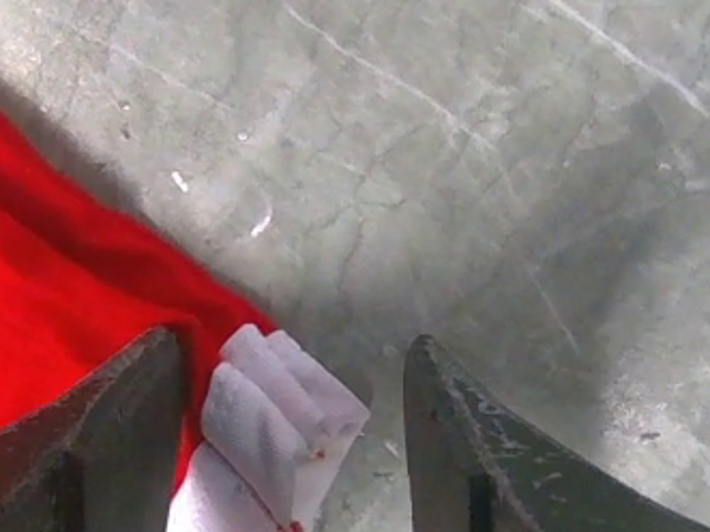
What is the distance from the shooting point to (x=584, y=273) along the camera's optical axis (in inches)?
5.75

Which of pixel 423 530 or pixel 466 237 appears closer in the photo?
pixel 423 530

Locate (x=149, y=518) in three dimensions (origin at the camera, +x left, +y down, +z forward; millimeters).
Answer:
(27, 33, 120)

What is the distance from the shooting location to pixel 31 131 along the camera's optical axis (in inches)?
6.10

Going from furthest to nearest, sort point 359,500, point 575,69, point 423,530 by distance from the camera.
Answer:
point 359,500, point 575,69, point 423,530

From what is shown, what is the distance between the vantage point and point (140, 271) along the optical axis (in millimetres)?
155

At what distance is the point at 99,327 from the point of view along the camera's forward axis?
157 mm

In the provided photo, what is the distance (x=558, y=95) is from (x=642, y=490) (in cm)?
6.6

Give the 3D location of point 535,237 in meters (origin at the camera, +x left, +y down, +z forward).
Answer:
(-0.028, -0.005, 0.146)

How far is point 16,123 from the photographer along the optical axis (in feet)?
0.509

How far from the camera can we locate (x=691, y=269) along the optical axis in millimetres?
143

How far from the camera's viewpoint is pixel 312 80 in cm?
14.5

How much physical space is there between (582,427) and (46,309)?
9.2 centimetres

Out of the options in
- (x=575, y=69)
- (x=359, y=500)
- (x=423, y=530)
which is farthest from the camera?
(x=359, y=500)

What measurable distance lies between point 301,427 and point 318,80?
56mm

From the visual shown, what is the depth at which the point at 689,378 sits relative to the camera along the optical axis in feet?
0.485

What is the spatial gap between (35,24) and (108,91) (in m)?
0.016

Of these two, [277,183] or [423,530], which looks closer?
[423,530]

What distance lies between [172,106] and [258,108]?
0.015m

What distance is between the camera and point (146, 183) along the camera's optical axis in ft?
0.505

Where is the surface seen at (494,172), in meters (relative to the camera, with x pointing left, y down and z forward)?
(-0.022, -0.015, 0.144)
